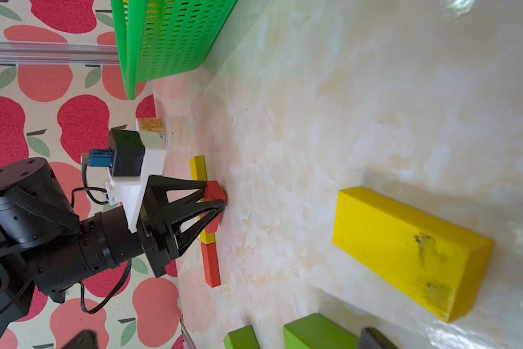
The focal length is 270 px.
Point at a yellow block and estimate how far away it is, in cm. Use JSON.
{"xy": [429, 256], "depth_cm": 10.5}
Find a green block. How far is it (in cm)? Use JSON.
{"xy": [321, 346], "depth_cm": 16.1}
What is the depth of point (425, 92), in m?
0.11
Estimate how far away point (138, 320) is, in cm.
78.9
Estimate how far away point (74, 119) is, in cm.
77.7
